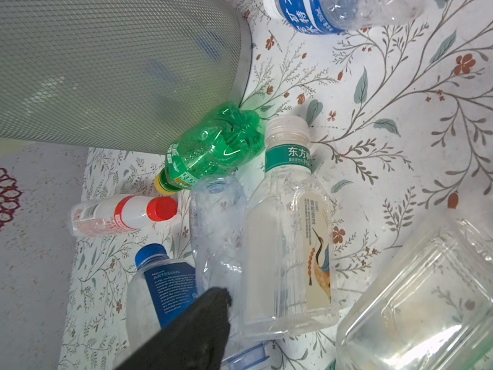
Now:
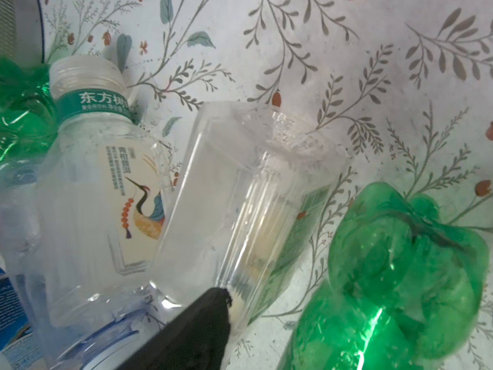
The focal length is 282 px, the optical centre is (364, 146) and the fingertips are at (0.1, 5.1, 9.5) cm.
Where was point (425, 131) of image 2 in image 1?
out of view
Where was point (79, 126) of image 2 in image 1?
[287, 175]
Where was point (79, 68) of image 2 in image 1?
[290, 126]
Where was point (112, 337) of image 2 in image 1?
[254, 358]
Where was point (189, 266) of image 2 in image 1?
[390, 349]
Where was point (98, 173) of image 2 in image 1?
[297, 220]
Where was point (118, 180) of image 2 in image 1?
[308, 230]
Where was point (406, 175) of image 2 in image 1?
out of view
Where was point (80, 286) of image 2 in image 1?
[275, 317]
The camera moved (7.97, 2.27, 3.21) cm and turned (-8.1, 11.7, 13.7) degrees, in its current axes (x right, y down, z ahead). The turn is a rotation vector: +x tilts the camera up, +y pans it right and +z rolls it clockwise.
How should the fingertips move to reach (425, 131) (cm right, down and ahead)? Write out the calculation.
Same point in image 1: out of view, so can't triangulate
Estimated depth ≈ 14.4 cm
Right of the camera = (x - centre x) * depth / focal length = (425 - 364) * 14.4 / 282 = 3.1 cm
Down from the camera = (y - centre y) * depth / focal length = (131 - 146) * 14.4 / 282 = -0.8 cm
Offset = (right, down, depth) - fingertips = (3.1, -0.8, 14.4) - (0.1, 5.1, 9.5) = (3.0, -5.9, 4.9) cm
Is that point where the fingertips would close? no
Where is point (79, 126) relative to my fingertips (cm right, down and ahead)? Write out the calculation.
Same point in image 1: (287, 175)
Lens distortion: small
Corrected for the turn = (287, 175) rotated by (8.1, -11.7, -13.7) degrees = (227, 162)
Shift in x = 227 - 79 = 148 px
Pixels from centre = 227 - 364 = -137 px
Depth = (focal length * move right - pixels from centre * move ahead) / shift = (282 * 7.97 - (-137) * 3.21) / 148 = (2247.54 - (-439.77)) / 148 = 2687.31 / 148 = 18.2 cm
Right of the camera = (x - centre x) * depth / focal length = (79 - 364) * 18.2 / 282 = -18.4 cm
Down from the camera = (y - centre y) * depth / focal length = (126 - 146) * 18.2 / 282 = -1.3 cm
Offset = (right, down, depth) - fingertips = (-18.4, -1.3, 18.2) - (0.1, 5.1, 9.5) = (-18.5, -6.4, 8.7) cm
Is that point where the fingertips would close? no
